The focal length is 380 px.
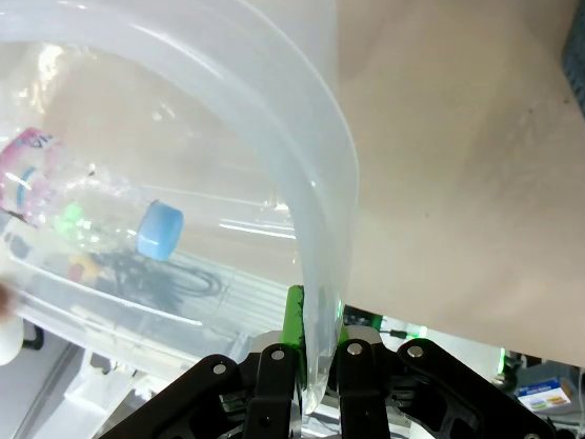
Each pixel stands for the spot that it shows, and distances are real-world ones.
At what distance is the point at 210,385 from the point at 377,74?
20.7 cm

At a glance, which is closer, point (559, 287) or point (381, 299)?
point (559, 287)

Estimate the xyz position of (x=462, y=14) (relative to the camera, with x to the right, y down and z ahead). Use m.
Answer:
(0.097, -0.119, 0.183)

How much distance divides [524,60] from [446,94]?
0.185 feet

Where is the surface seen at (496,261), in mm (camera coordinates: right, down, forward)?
(178, 37, 301)

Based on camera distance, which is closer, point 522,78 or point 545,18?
point 545,18

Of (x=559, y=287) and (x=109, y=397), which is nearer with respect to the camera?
(x=559, y=287)

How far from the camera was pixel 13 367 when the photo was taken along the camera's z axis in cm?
250.2

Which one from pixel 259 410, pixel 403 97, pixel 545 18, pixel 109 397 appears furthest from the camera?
pixel 109 397

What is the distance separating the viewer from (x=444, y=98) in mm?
224

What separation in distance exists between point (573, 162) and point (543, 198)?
3.9 centimetres

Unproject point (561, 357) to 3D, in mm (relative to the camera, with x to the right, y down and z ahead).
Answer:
(323, 166, 358)

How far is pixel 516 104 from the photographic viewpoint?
20.7 cm

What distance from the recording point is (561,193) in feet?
0.766

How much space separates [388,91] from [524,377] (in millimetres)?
1578

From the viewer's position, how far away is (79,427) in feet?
2.777

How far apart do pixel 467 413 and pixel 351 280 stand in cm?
30.1

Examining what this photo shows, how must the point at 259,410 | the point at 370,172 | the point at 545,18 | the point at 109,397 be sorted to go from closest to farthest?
the point at 259,410
the point at 545,18
the point at 370,172
the point at 109,397

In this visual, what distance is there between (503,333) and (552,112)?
263mm

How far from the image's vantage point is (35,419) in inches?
93.70

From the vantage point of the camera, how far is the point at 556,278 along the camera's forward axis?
0.941ft

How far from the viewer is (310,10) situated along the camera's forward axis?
205mm

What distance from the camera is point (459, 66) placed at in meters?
0.206
